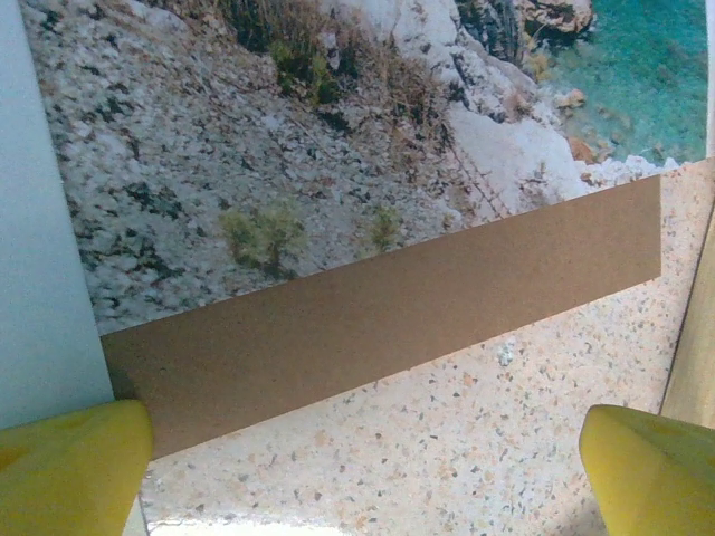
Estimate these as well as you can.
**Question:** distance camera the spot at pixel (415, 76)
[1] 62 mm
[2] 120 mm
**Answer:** [2]

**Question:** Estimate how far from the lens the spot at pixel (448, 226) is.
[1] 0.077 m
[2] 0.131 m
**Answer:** [2]

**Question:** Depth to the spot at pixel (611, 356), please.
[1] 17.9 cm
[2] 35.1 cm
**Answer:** [1]

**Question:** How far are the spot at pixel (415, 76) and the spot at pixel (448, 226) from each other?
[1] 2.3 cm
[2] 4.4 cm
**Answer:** [2]

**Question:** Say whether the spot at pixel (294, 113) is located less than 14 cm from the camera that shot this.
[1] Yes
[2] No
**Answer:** [1]

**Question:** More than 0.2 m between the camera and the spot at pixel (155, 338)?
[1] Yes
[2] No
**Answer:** [2]

